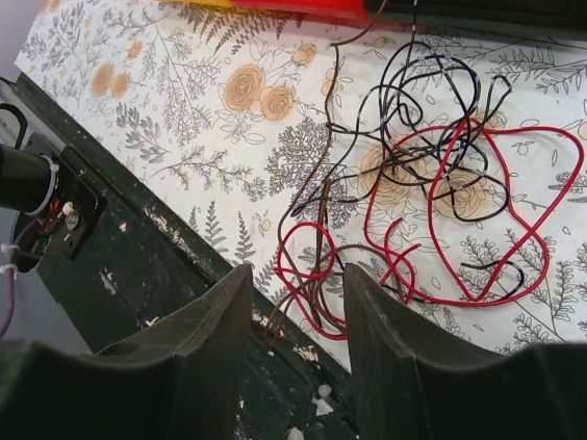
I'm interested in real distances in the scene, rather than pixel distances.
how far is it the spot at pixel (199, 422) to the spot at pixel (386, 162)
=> 0.195m.
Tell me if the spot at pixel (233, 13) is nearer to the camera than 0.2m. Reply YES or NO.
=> NO.
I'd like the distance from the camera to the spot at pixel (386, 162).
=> 0.240m.
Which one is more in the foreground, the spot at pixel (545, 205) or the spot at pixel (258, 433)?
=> The spot at pixel (545, 205).
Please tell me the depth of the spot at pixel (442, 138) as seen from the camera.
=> 0.223m.
